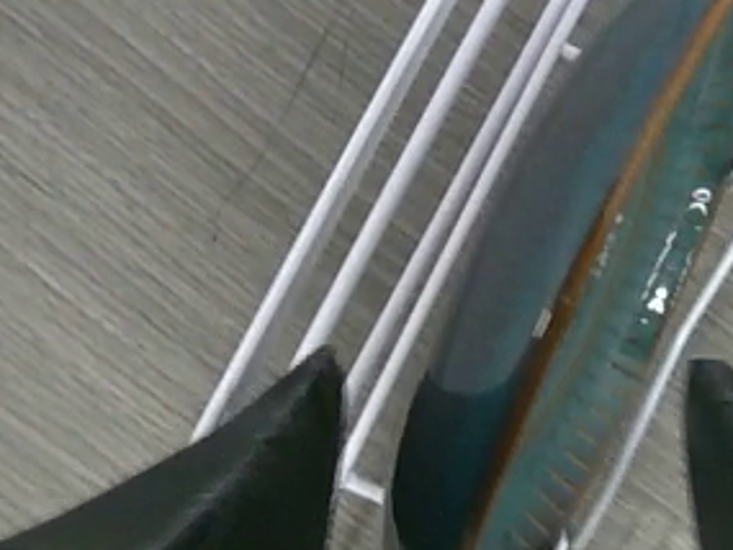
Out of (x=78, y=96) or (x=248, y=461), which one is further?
(x=78, y=96)

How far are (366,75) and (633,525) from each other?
5.04 inches

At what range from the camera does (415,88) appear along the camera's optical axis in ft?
0.822

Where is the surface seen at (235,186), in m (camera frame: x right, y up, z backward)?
(-0.030, 0.021, -0.251)

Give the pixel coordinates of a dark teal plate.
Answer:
(595, 304)

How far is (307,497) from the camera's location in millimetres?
128

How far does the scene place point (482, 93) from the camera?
25.0 centimetres

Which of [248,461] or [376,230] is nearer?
[248,461]

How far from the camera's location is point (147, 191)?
0.253m

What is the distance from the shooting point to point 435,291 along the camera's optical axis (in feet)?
0.807

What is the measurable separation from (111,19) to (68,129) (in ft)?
0.095

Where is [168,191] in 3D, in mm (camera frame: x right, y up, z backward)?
(-46, 20, -252)

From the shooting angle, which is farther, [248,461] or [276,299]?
[276,299]

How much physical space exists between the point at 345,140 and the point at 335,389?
0.379ft

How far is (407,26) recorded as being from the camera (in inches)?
9.91

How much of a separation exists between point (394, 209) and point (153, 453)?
3.16 inches

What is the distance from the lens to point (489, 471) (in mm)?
121

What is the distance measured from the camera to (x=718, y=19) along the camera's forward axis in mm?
125
